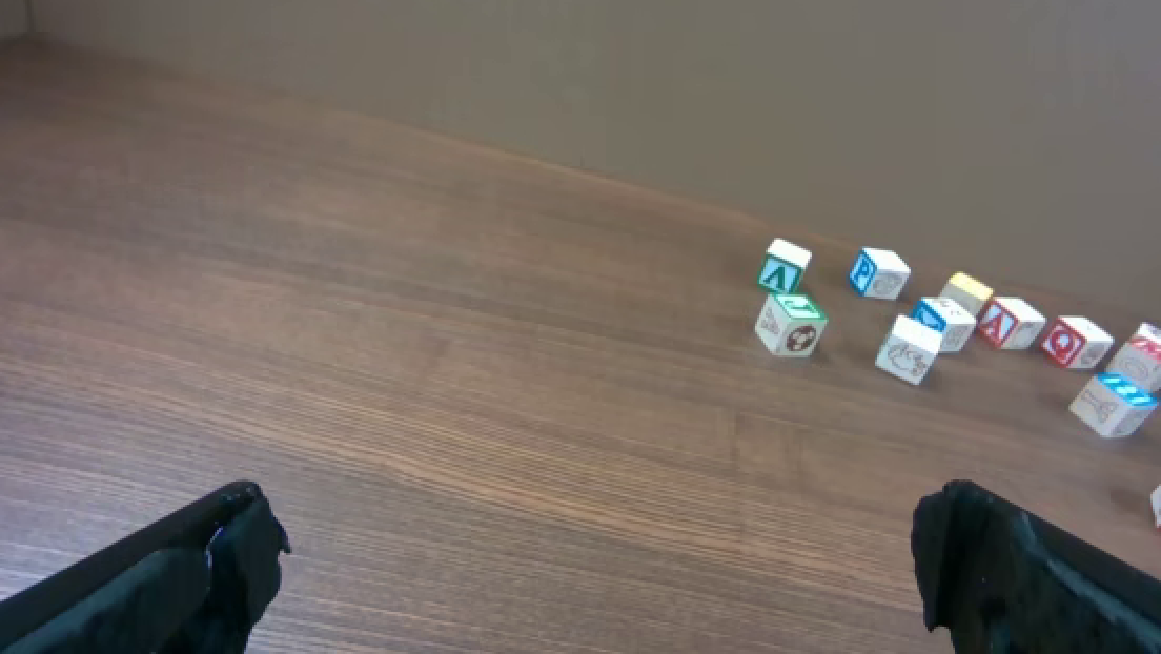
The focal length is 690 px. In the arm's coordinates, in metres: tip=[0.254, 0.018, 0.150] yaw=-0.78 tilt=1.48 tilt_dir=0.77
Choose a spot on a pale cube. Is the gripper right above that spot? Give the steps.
Pale cube: at (911, 345)
Going straight down, the gripper lands: below the image
Gap right in the image ≈ 0.235 m
Gap up in the image ≈ 0.289 m
Image right, in the arm's axes = (cos(yaw), sin(yaw)) = (cos(-0.78), sin(-0.78)) = (0.711, -0.703)
Image up, in the arm's axes = (-sin(yaw), cos(yaw)) = (0.703, 0.711)
Move = gap right * image right + gap up * image up = 0.235 * (0.711, -0.703) + 0.289 * (0.703, 0.711) = (0.370, 0.040) m
Target = tip + move = (0.254, 0.018) + (0.370, 0.040) = (0.624, 0.058) m
Length of the move = sqrt(0.370^2 + 0.040^2) = 0.372 m
Lined up (within 0.02 m)? 0.372 >= 0.02, so no
